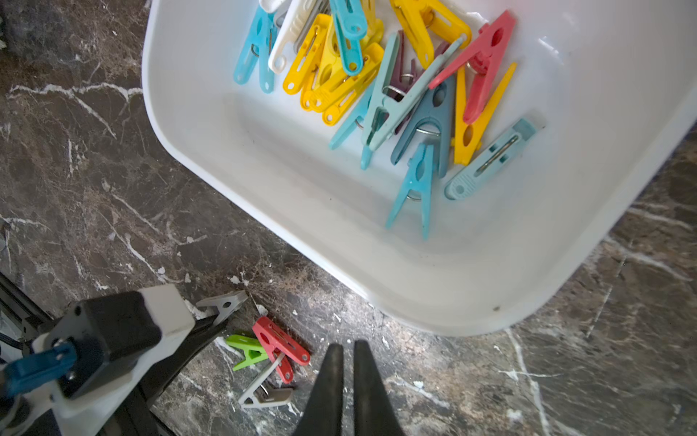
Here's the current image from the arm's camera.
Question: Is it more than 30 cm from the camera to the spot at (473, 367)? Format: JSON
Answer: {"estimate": false}

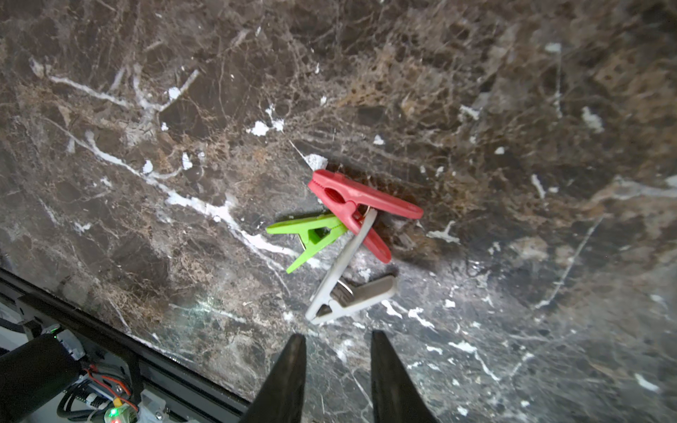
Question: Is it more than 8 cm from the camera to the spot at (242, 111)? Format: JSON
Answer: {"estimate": true}

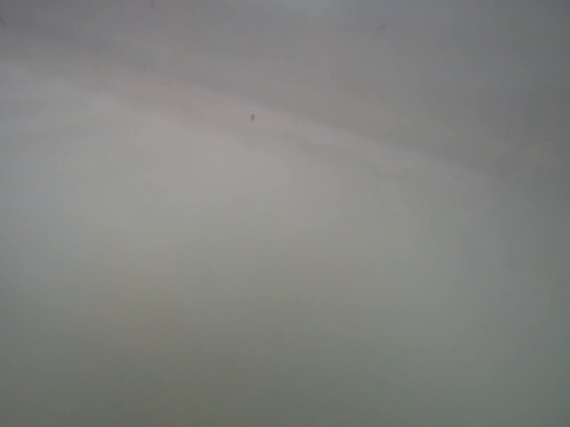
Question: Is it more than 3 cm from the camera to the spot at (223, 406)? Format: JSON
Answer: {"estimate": true}

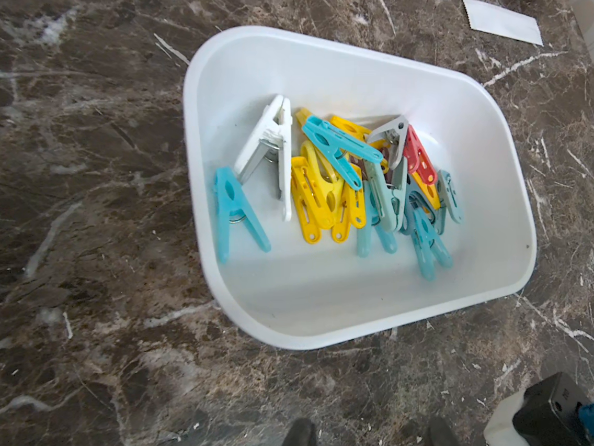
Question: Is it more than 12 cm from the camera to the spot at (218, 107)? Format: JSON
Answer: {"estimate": true}

